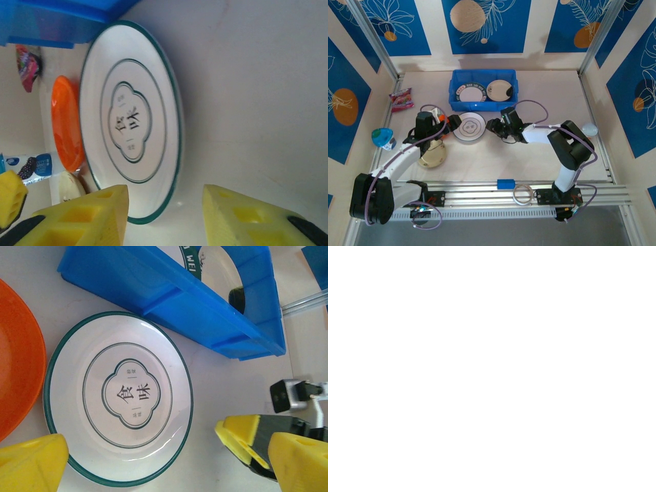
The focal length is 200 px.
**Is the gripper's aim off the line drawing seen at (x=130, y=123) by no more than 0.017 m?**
Nope

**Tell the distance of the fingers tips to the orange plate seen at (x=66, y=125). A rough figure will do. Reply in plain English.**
The separation between the fingertips and the orange plate seen at (x=66, y=125) measures 0.30 m.

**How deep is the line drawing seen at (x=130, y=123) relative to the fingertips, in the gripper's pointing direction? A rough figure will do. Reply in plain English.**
To be level with the line drawing seen at (x=130, y=123), the gripper must still advance 0.10 m.

